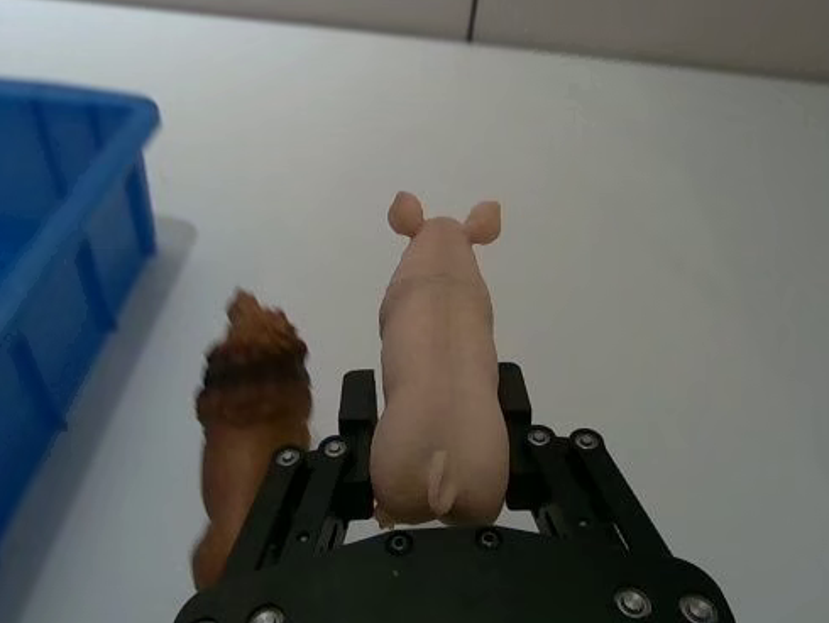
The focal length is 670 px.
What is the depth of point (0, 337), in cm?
18.4
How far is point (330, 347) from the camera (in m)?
0.28
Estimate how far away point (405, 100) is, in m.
0.45
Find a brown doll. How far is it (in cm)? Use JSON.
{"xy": [256, 386], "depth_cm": 18.9}
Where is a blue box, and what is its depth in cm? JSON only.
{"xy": [27, 264], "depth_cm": 20.5}
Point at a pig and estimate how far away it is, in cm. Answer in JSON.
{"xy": [440, 446], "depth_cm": 13.7}
